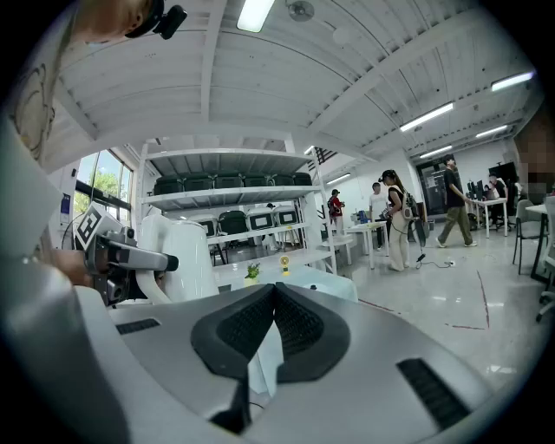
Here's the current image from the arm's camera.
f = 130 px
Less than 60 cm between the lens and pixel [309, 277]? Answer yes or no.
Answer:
No.
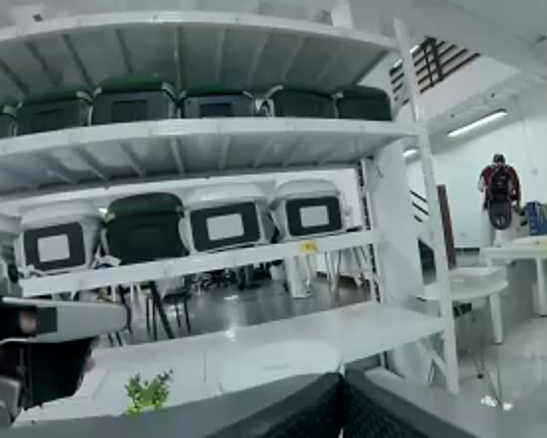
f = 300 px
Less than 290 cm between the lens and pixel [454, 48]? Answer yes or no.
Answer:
No.
